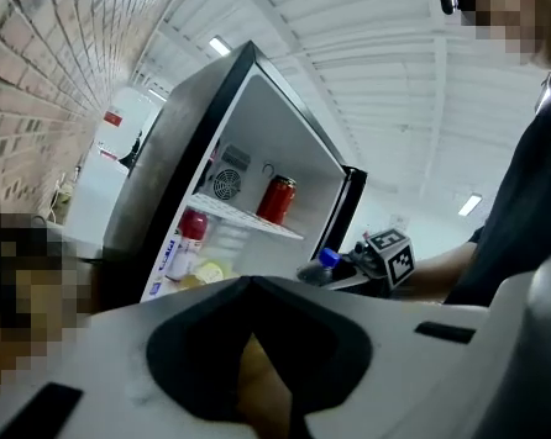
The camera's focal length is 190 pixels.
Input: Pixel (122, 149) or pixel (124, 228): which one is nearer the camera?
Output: pixel (124, 228)
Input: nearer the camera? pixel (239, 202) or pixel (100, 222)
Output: pixel (239, 202)
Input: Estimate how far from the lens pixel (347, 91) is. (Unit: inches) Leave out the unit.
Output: 86.9
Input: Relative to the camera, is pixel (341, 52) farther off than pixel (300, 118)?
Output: Yes
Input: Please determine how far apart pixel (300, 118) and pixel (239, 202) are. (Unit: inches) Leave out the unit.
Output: 11.9
